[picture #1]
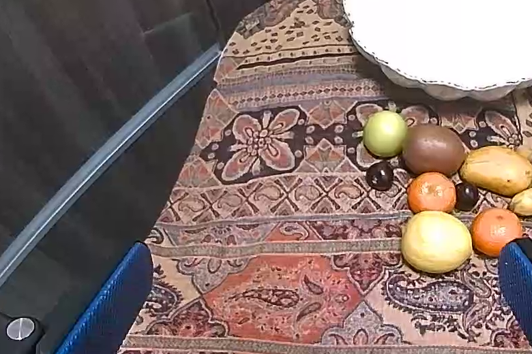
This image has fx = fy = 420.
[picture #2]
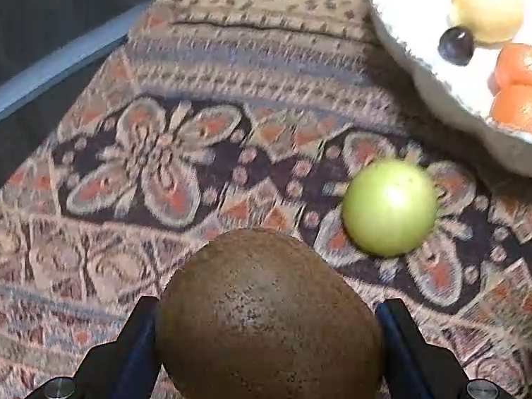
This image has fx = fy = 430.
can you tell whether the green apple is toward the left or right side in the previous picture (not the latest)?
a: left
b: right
b
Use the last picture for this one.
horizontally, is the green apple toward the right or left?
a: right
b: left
a
